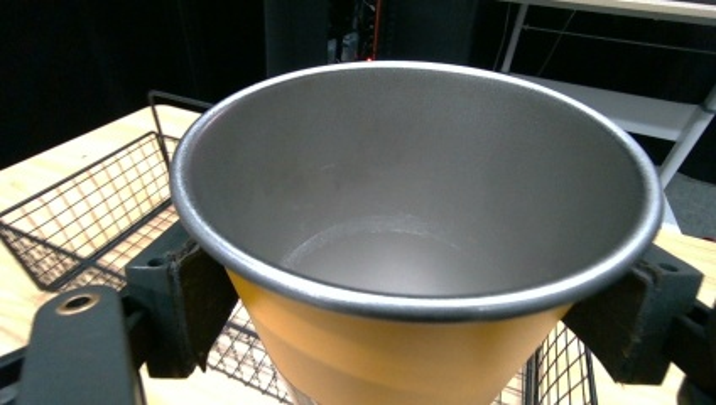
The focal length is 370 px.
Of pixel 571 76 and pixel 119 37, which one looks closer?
pixel 119 37

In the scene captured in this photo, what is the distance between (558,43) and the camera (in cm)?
158.9

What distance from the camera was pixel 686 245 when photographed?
1.190 feet

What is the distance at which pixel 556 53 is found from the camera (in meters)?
1.61

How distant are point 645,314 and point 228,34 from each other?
1697 millimetres

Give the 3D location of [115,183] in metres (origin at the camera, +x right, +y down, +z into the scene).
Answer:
(-0.272, -0.021, 0.411)

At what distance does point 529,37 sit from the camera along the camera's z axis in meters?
1.62

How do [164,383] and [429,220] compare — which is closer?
[429,220]

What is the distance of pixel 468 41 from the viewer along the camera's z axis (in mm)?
1365

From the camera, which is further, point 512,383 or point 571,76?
point 571,76

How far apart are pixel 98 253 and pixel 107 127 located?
27.7 centimetres

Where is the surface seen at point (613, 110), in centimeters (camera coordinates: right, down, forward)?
(103.4, -37.0, 146.9)

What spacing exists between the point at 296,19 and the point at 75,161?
1022 mm

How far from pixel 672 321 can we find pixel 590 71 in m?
1.92

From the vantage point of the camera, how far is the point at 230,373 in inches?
9.63

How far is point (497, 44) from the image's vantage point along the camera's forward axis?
1.65m

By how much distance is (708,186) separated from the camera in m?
1.59
